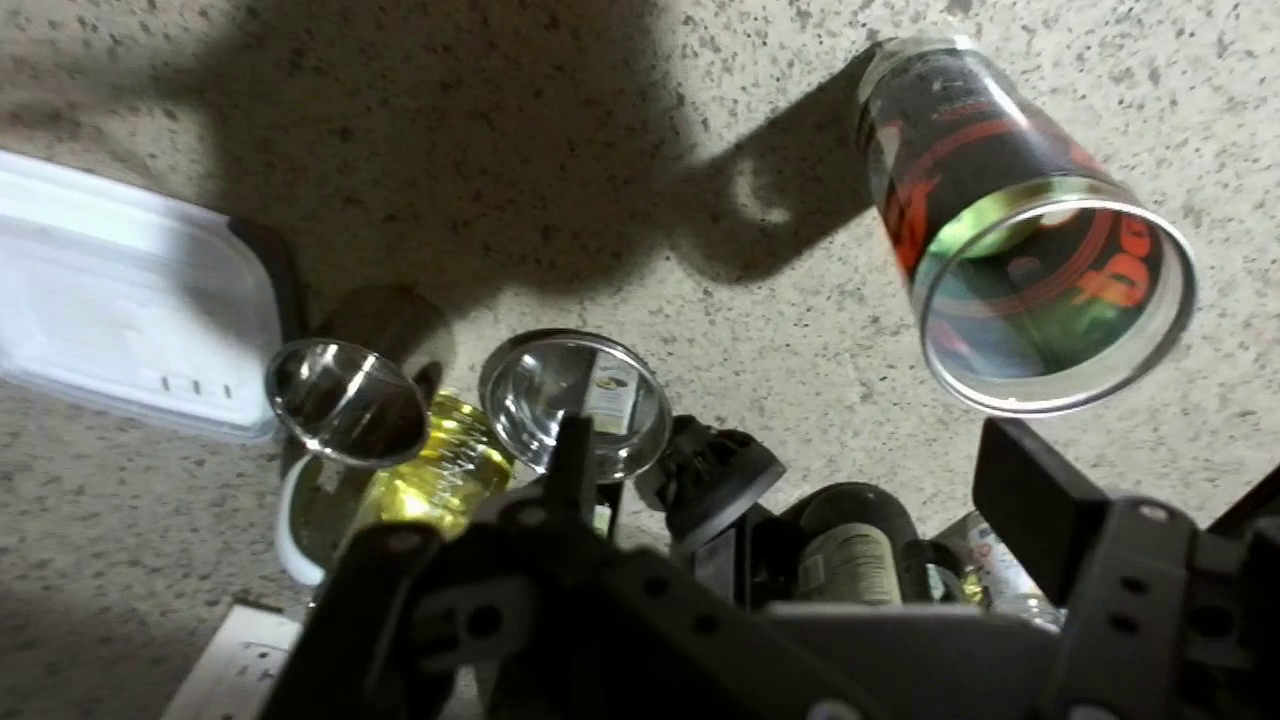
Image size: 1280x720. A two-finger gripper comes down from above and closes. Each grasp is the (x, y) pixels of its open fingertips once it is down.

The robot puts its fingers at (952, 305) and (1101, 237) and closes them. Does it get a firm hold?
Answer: No

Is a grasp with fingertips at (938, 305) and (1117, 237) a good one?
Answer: No

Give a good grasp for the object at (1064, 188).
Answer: [[898, 343], [1176, 200]]

